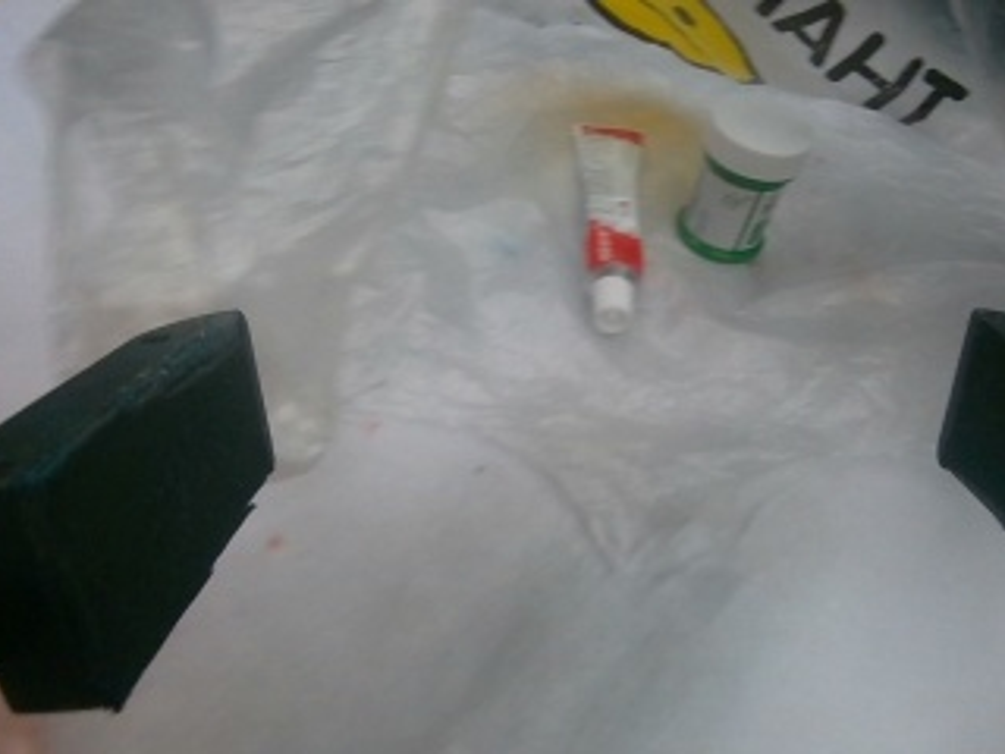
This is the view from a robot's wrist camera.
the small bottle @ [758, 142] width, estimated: 3 centimeters.
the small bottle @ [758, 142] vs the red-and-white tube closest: The small bottle.
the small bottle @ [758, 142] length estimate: 7 centimeters.
